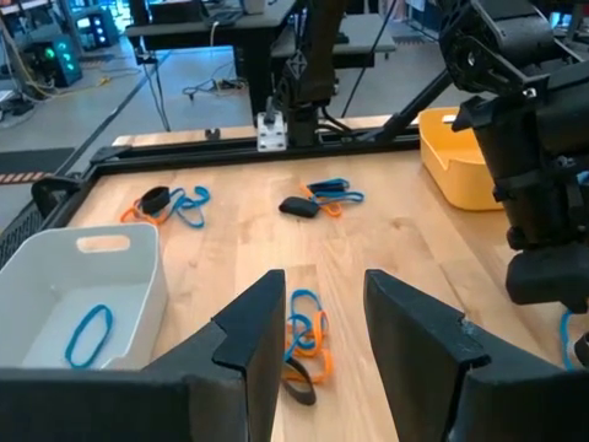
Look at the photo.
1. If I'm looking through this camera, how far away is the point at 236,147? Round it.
Around 72 cm.
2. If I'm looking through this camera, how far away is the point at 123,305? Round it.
Around 43 cm.
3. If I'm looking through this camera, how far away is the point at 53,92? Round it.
Around 414 cm.
